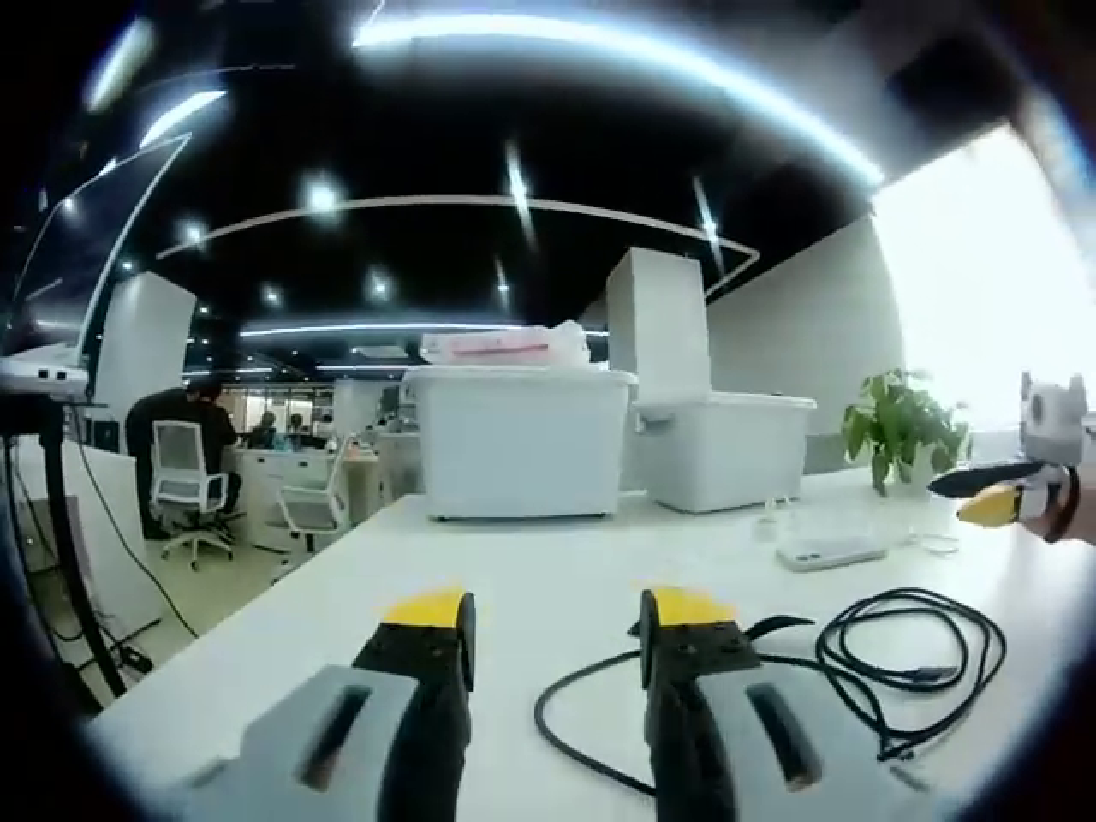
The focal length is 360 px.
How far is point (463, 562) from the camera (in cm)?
41.7
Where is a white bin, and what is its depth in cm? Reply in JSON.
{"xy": [519, 440], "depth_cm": 63.9}
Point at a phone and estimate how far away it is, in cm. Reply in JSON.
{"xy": [805, 555], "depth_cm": 33.2}
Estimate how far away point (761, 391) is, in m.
3.306
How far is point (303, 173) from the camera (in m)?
1.860
